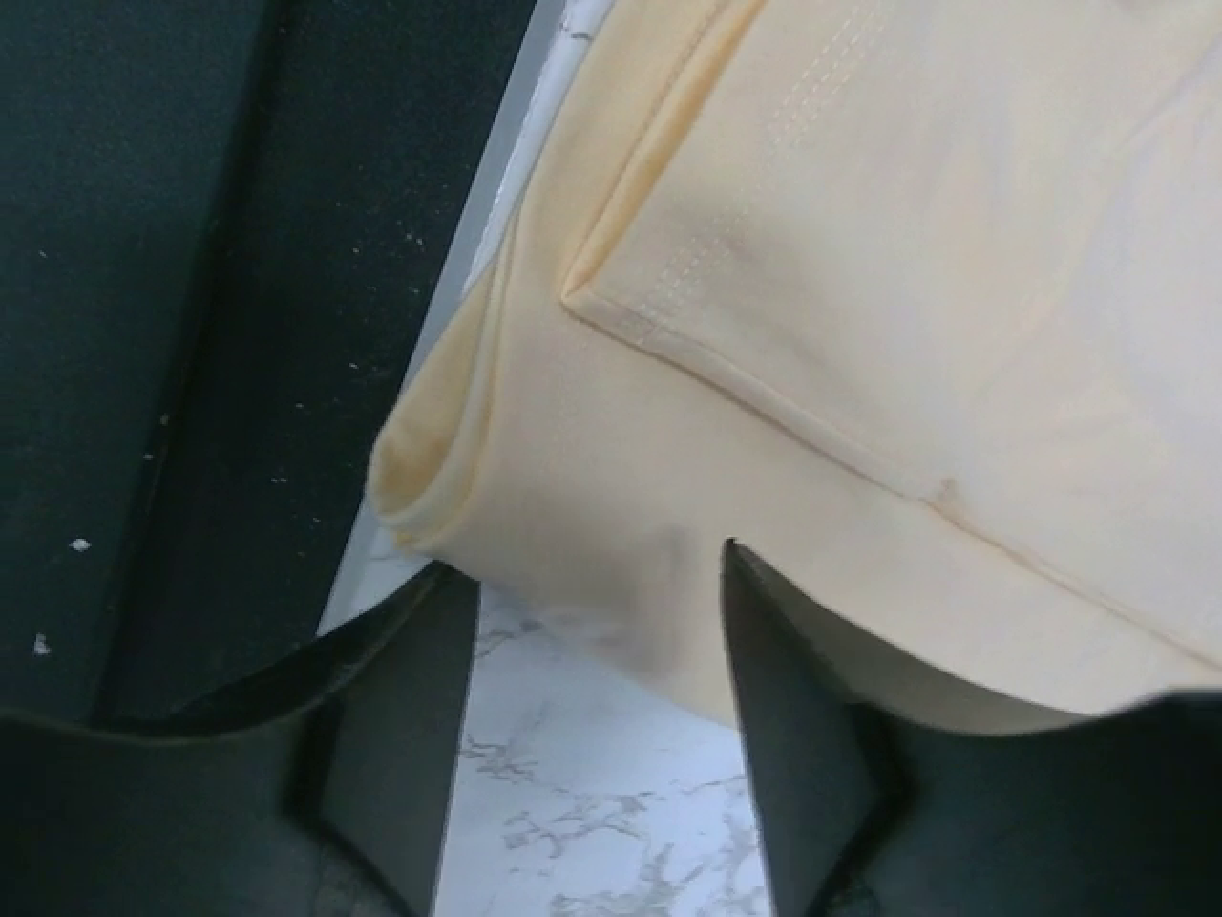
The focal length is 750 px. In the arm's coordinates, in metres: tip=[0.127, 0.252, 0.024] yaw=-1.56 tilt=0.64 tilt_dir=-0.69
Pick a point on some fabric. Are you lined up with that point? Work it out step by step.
Fabric: at (850, 291)
Spot straight below the gripper: (576, 541)
Gap right in the image ≈ 0.071 m
Gap up in the image ≈ 0.047 m
Image right, in the arm's axes = (cos(yaw), sin(yaw)) = (cos(-1.56), sin(-1.56)) = (0.011, -1.000)
Image up, in the arm's axes = (-sin(yaw), cos(yaw)) = (1.000, 0.011)
Move = gap right × image right + gap up × image up = 0.071 × (0.011, -1.000) + 0.047 × (1.000, 0.011) = (0.048, -0.070) m
New position = tip + move = (0.127, 0.252) + (0.048, -0.070) = (0.175, 0.182) m
Length of the move = √(0.048² + (-0.070)²) = 0.085 m
Lined up (within 0.02 m)? 0.085 ≥ 0.02, so no
